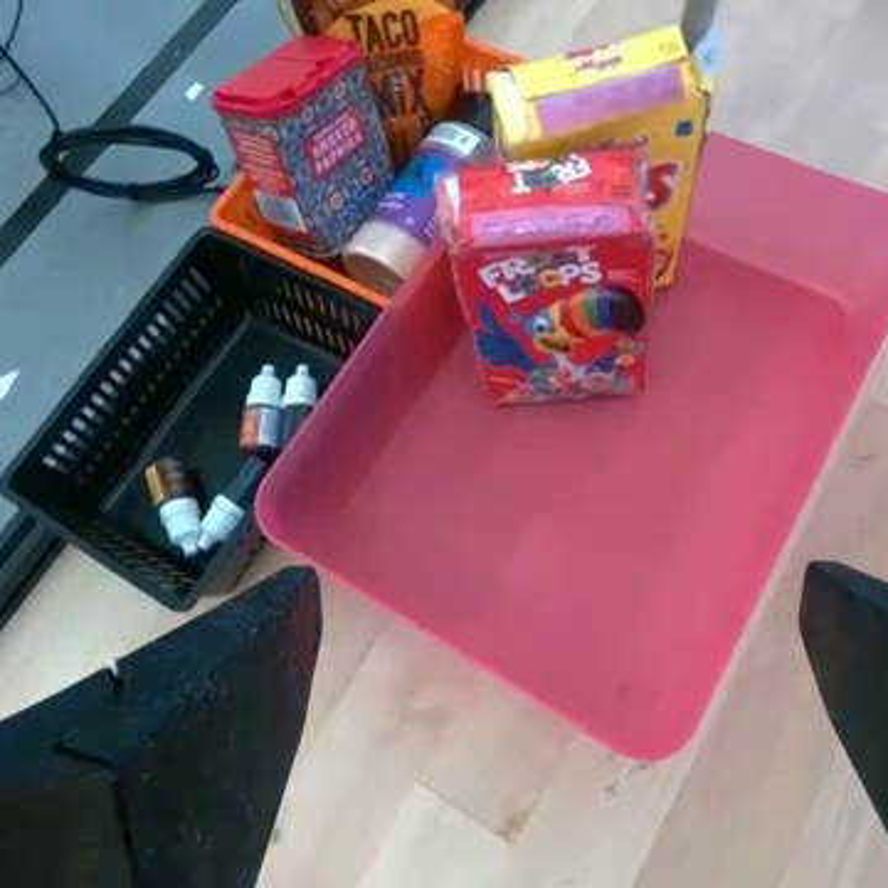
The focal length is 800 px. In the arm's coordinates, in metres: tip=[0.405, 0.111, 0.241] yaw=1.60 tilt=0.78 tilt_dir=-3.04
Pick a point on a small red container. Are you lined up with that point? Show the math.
Small red container: pixel (294, 107)
Where the gripper would land if it went straight down: (553, 742)
Gap right in the picture ≈ -0.101 m
Gap up in the picture ≈ 0.252 m
Picture right, in the arm's axes = (cos(yaw), sin(yaw)) = (cos(1.60), sin(1.60)) = (-0.029, 1.000)
Picture up, in the arm's axes = (-sin(yaw), cos(yaw)) = (-1.000, -0.029)
Move = gap right × picture right + gap up × picture up = -0.101 × (-0.029, 1.000) + 0.252 × (-1.000, -0.029) = (-0.249, -0.108) m
Target = tip + move = (0.405, 0.111) + (-0.249, -0.108) = (0.156, 0.003) m
Distance to move = √((-0.249)² + (-0.108)²) = 0.271 m
Lined up (within 0.02 m)? 0.271 ≥ 0.02, so no
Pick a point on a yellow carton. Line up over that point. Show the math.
Yellow carton: pixel (617, 94)
Where the gripper would land if it went straight down: (553, 742)
Gap right in the picture ≈ 0.033 m
Gap up in the picture ≈ 0.212 m
Picture right, in the arm's axes = (cos(yaw), sin(yaw)) = (cos(1.60), sin(1.60)) = (-0.029, 1.000)
Picture up, in the arm's axes = (-sin(yaw), cos(yaw)) = (-1.000, -0.029)
Move = gap right × picture right + gap up × picture up = 0.033 × (-0.029, 1.000) + 0.212 × (-1.000, -0.029) = (-0.213, 0.027) m
Target = tip + move = (0.405, 0.111) + (-0.213, 0.027) = (0.192, 0.138) m
Distance to move = √((-0.213)² + 0.027²) = 0.215 m
Lined up to begin with (within 0.02 m)? 0.215 ≥ 0.02, so no
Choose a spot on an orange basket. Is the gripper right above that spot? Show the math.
Orange basket: pixel (235, 213)
Where the gripper would land if it went straight down: (553, 742)
Gap right in the picture ≈ -0.142 m
Gap up in the picture ≈ 0.238 m
Picture right, in the arm's axes = (cos(yaw), sin(yaw)) = (cos(1.60), sin(1.60)) = (-0.029, 1.000)
Picture up, in the arm's axes = (-sin(yaw), cos(yaw)) = (-1.000, -0.029)
Move = gap right × picture right + gap up × picture up = -0.142 × (-0.029, 1.000) + 0.238 × (-1.000, -0.029) = (-0.234, -0.149) m
Target = tip + move = (0.405, 0.111) + (-0.234, -0.149) = (0.171, -0.038) m
Distance to move = √((-0.234)² + (-0.149)²) = 0.277 m
Lined up (within 0.02 m)? 0.277 ≥ 0.02, so no
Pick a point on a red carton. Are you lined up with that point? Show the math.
Red carton: pixel (548, 223)
Where the gripper would land if it went straight down: (553, 742)
Gap right in the picture ≈ 0.006 m
Gap up in the picture ≈ 0.157 m
Picture right, in the arm's axes = (cos(yaw), sin(yaw)) = (cos(1.60), sin(1.60)) = (-0.029, 1.000)
Picture up, in the arm's axes = (-sin(yaw), cos(yaw)) = (-1.000, -0.029)
Move = gap right × picture right + gap up × picture up = 0.006 × (-0.029, 1.000) + 0.157 × (-1.000, -0.029) = (-0.157, 0.001) m
Target = tip + move = (0.405, 0.111) + (-0.157, 0.001) = (0.248, 0.112) m
Distance to move = √((-0.157)² + 0.001²) = 0.157 m
Lined up (within 0.02 m)? 0.157 ≥ 0.02, so no
